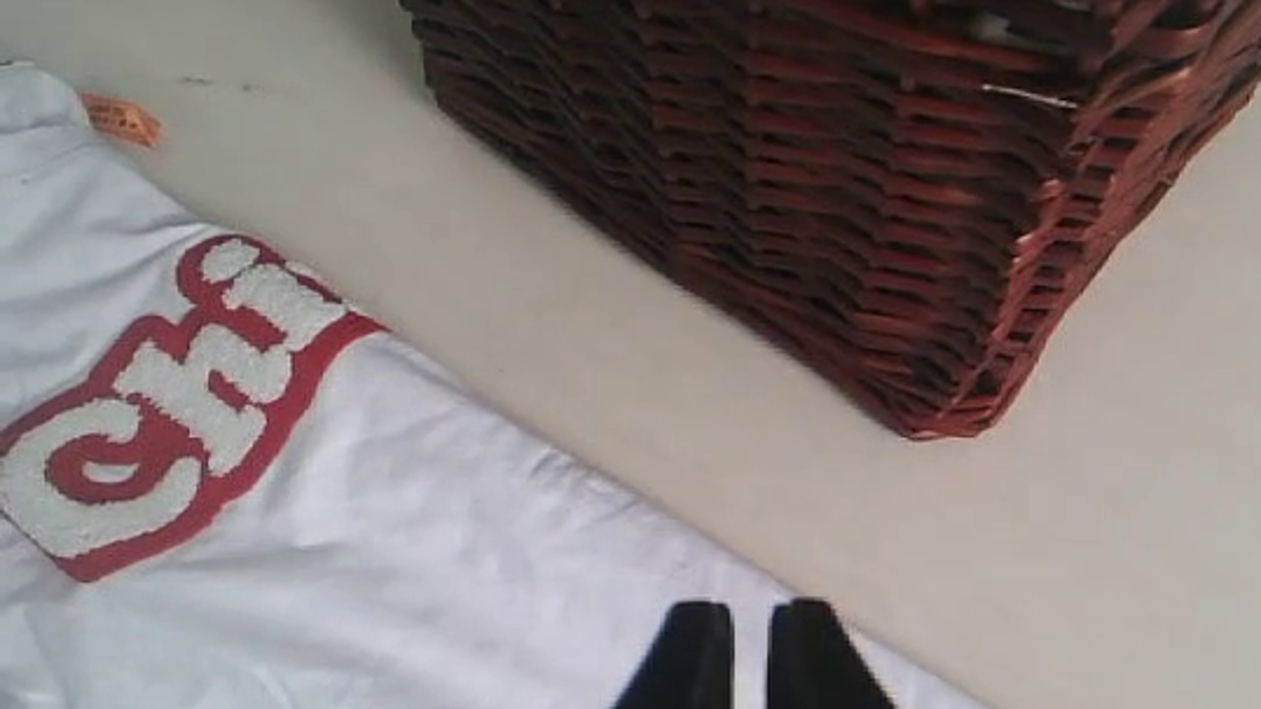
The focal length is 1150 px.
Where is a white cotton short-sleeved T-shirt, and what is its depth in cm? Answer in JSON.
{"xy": [471, 646], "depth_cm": 38.1}
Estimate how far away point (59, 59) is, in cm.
52.3
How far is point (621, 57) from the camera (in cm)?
34.1
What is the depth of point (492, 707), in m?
0.372
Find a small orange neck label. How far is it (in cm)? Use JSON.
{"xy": [125, 122], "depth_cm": 48.7}
